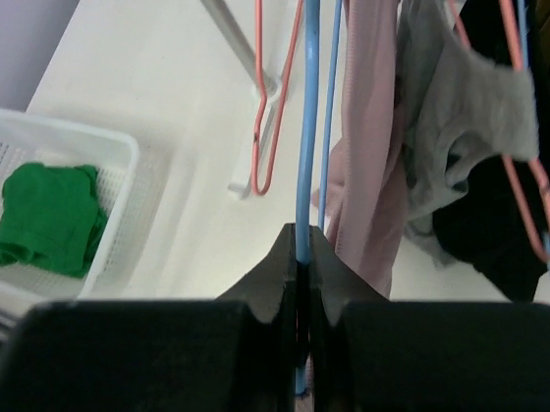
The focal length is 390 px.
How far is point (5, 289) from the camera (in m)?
0.542
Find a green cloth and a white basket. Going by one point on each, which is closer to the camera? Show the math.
Green cloth: pixel (53, 221), depth ≈ 58.5 cm
White basket: pixel (23, 137), depth ≈ 69.8 cm
Depths: 58.5 < 69.8
Closer: green cloth
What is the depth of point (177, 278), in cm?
60.3
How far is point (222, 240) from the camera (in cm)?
60.3
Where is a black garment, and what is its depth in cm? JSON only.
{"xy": [481, 231], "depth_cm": 47.5}
